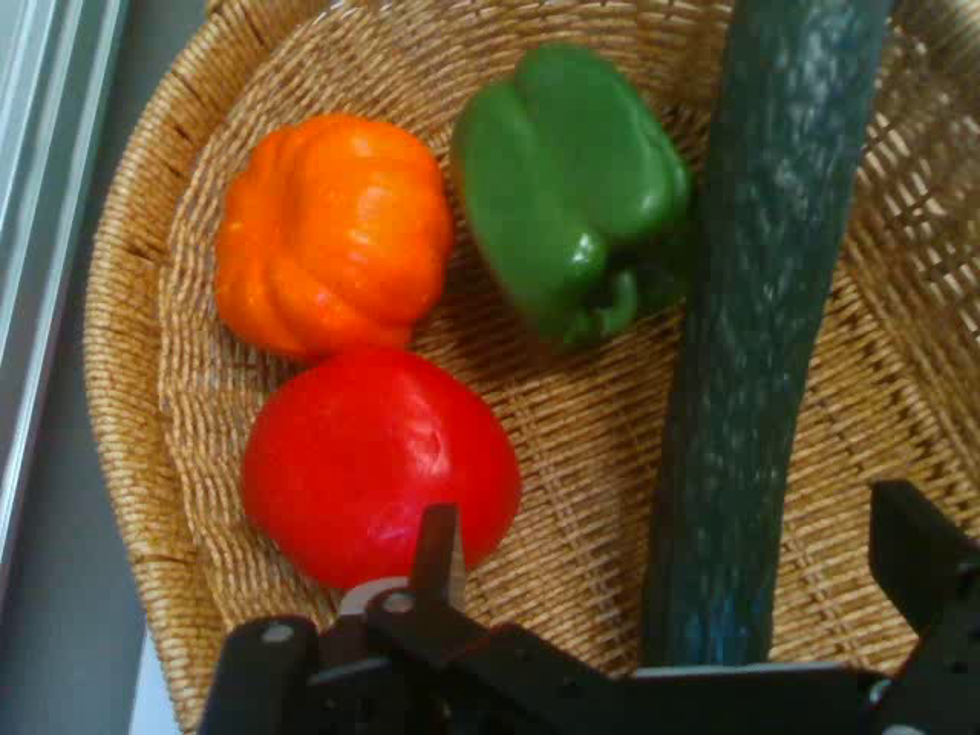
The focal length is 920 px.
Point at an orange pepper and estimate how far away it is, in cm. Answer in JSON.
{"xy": [334, 236], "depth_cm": 27.2}
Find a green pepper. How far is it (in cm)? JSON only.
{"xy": [573, 182], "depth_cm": 25.9}
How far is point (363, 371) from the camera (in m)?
0.264
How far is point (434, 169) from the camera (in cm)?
29.3
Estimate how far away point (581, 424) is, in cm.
30.2
